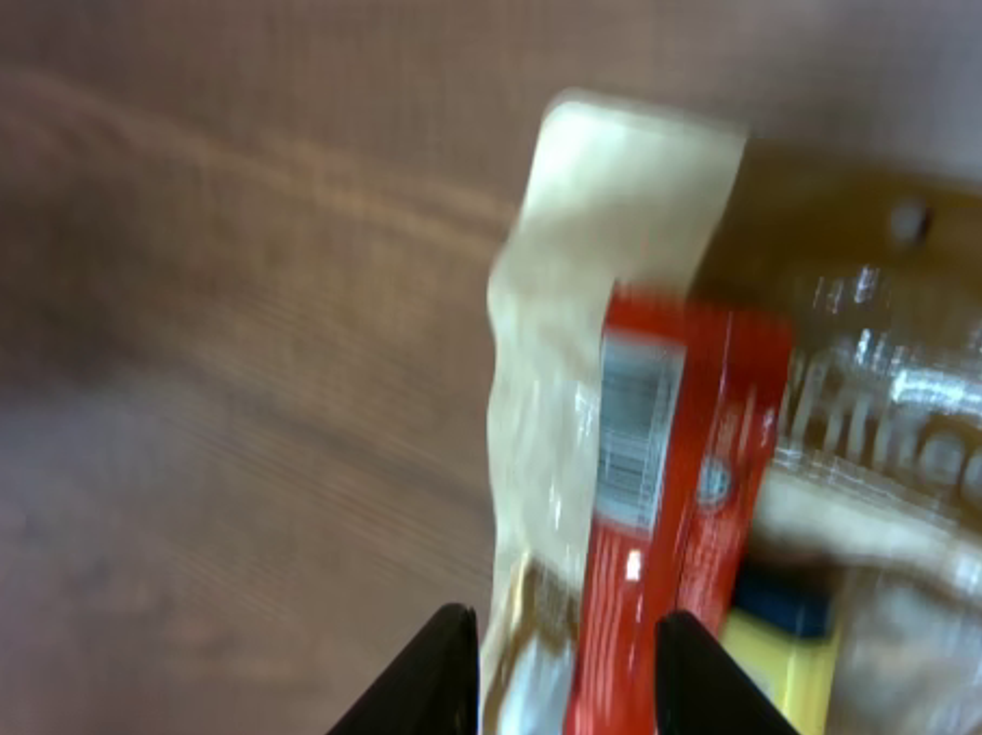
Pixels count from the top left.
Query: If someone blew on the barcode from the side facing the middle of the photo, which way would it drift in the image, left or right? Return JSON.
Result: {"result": "right"}
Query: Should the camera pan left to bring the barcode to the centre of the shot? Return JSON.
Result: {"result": "no"}
